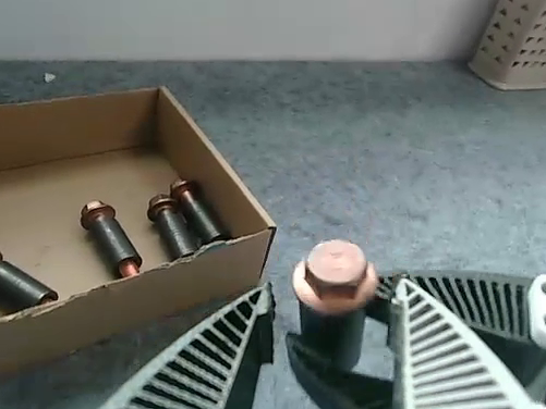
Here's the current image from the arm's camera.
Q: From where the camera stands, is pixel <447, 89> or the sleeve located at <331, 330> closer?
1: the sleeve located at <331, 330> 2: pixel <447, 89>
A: 1: the sleeve located at <331, 330>
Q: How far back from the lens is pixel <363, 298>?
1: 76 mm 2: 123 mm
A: 2: 123 mm
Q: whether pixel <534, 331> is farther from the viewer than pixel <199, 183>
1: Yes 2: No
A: 2: No
